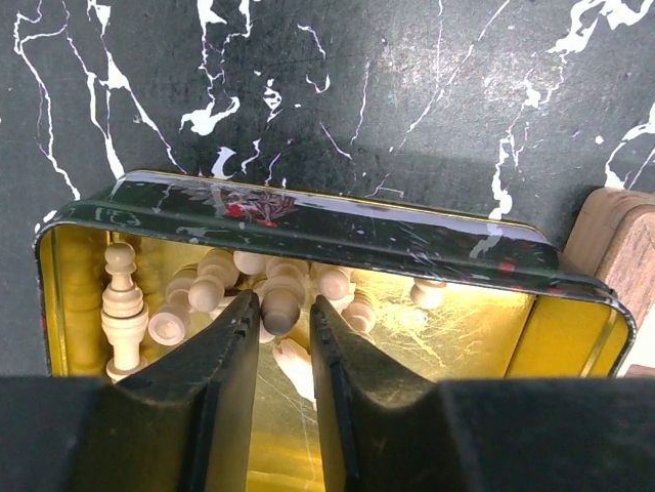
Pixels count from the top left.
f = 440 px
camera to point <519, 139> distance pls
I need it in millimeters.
Depth: 160 mm.
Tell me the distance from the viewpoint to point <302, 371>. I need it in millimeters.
I'd estimate 174 mm.
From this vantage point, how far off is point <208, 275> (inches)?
Its depth is about 6.2 in.
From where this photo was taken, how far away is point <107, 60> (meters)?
Roughly 0.149 m from the viewpoint.
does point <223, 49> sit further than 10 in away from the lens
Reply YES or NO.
NO.
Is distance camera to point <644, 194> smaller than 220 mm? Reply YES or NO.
YES.
